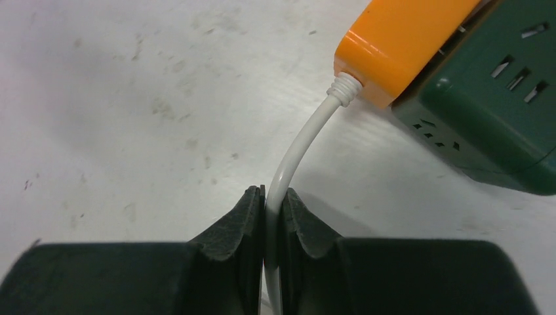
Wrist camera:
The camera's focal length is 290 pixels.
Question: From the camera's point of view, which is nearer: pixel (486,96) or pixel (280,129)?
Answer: pixel (486,96)

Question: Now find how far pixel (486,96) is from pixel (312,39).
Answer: 4.2 in

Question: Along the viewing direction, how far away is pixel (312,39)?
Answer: 6.7 in

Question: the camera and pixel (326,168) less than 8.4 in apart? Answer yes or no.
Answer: yes

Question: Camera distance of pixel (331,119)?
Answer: 6.6 in

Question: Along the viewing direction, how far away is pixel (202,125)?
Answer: 7.6 in

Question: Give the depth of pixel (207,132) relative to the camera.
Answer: 7.5 in

